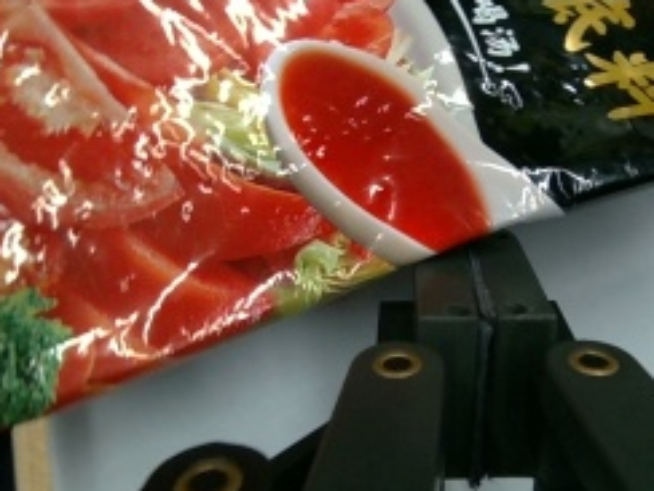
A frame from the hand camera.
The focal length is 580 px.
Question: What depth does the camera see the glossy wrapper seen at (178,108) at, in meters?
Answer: About 0.100 m

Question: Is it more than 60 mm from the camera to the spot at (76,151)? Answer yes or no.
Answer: Yes

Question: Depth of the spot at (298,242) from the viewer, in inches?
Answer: About 3.7 in

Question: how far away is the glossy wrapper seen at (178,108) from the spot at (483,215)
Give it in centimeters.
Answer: About 5.3 cm

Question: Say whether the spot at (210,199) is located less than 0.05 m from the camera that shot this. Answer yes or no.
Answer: No

